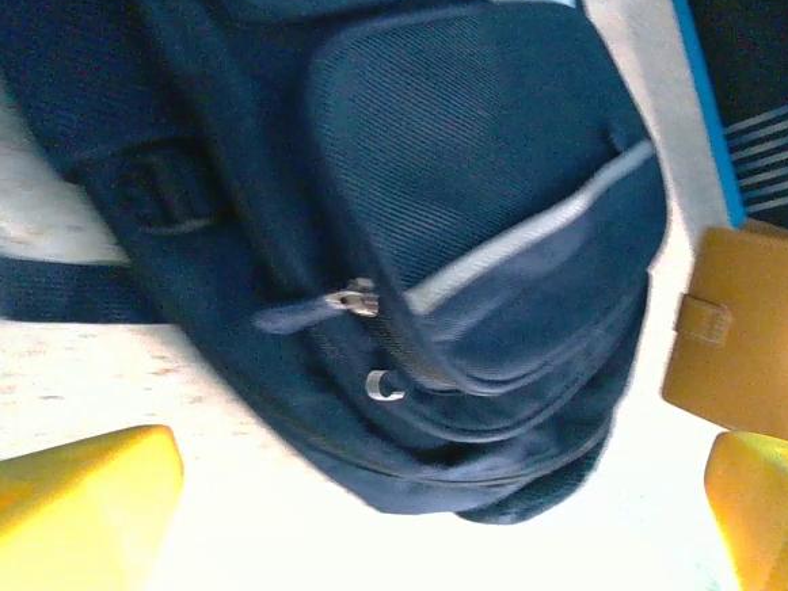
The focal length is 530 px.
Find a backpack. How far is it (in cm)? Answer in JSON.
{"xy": [366, 160], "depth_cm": 18.9}
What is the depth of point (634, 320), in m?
0.341
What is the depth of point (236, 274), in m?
0.203
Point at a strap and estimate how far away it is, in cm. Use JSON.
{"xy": [41, 292], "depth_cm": 20.6}
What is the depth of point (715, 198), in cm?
63.3
